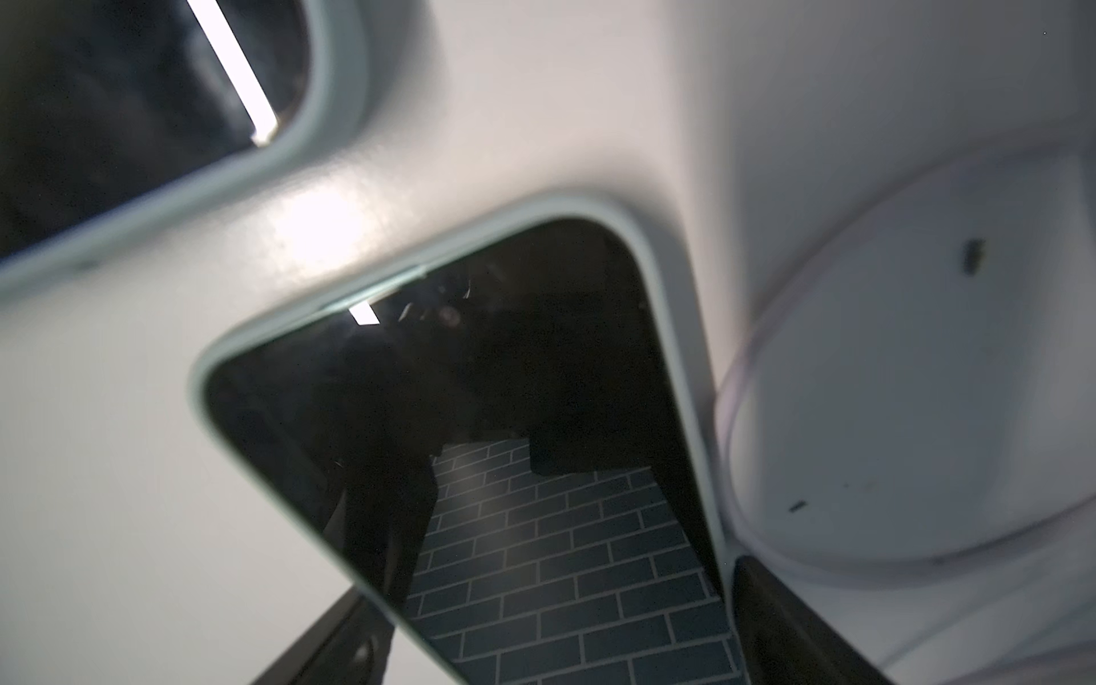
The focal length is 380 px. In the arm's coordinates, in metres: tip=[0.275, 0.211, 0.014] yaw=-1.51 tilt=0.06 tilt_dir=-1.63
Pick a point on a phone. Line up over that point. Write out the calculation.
Phone: pixel (549, 486)
Going straight down, the gripper lands at: (555, 558)
Error right in the image ~ -0.001 m
Error up in the image ~ 0.030 m
Image right, in the arm's axes = (cos(yaw), sin(yaw)) = (cos(-1.51), sin(-1.51)) = (0.061, -0.998)
Image up, in the arm's axes = (-sin(yaw), cos(yaw)) = (0.998, 0.061)
Move = error right * image right + error up * image up = -0.001 * (0.061, -0.998) + 0.030 * (0.998, 0.061) = (0.030, 0.003) m
New position = tip + move = (0.275, 0.211) + (0.030, 0.003) = (0.305, 0.214) m
Length of the move = sqrt(0.030**2 + 0.003**2) = 0.030 m
Lined up before the move (within 0.02 m)? 0.030 >= 0.02, so no
